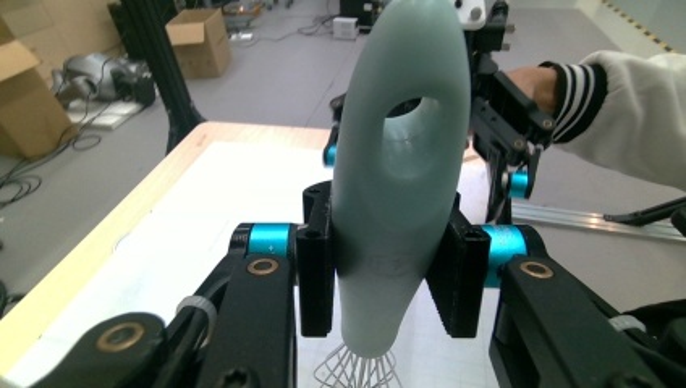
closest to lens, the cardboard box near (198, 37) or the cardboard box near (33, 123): cardboard box near (33, 123)
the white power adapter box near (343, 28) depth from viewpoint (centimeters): 276.3
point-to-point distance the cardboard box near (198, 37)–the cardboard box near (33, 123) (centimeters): 99.5
